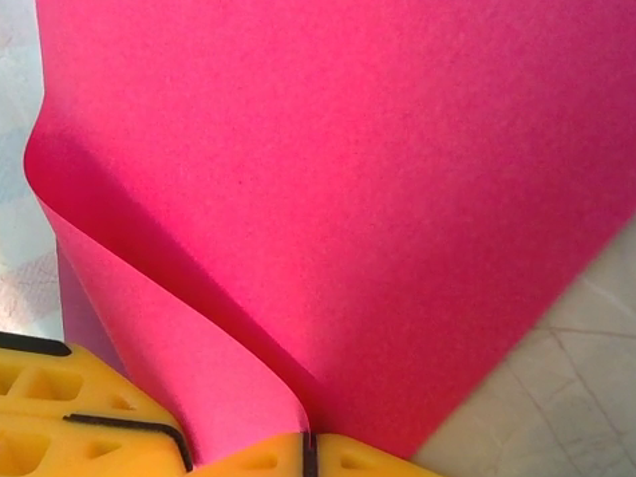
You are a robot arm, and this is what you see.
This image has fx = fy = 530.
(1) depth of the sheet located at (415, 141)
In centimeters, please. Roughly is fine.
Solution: ~6 cm
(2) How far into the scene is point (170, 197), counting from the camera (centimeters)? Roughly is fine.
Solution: ~9 cm
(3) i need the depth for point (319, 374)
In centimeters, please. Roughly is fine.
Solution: ~8 cm
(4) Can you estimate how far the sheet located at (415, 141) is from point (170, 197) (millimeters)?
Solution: ~47 mm
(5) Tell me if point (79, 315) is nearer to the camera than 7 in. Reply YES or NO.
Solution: YES
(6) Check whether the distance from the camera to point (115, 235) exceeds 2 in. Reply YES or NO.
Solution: YES
